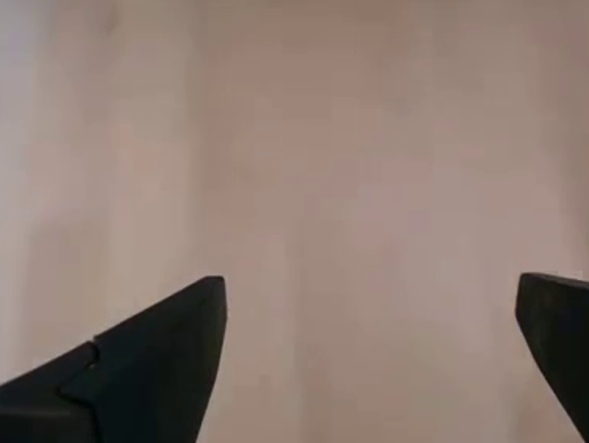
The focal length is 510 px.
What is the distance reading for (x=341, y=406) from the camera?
9.12 inches

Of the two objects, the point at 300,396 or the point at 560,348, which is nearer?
the point at 560,348

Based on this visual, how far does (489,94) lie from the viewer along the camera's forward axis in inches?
10.31

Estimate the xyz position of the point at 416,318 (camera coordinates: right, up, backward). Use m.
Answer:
(0.058, -0.046, -0.237)

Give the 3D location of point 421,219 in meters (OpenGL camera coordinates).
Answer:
(0.063, 0.001, -0.250)

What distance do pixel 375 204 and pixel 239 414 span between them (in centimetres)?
11.9

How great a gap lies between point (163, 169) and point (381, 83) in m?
0.128

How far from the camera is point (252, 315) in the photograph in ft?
0.824

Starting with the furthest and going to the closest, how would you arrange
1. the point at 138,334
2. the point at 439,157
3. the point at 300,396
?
the point at 439,157, the point at 300,396, the point at 138,334

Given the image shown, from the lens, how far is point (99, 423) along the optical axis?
6.3cm

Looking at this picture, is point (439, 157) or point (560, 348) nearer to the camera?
point (560, 348)

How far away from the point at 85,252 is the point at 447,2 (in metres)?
0.243

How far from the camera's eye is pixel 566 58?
260 millimetres

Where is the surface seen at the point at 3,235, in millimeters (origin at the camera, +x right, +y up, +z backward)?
(-158, -8, -289)

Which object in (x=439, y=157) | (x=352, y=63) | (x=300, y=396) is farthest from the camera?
(x=352, y=63)

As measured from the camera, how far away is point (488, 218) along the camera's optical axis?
24.4 cm

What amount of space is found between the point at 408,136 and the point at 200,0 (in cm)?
15.6

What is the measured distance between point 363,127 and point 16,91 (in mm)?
211

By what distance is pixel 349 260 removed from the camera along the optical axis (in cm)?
25.0

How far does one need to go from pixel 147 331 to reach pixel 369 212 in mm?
187

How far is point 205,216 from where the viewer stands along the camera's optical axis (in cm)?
27.1

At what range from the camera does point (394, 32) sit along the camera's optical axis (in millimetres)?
283

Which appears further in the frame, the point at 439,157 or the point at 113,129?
the point at 113,129
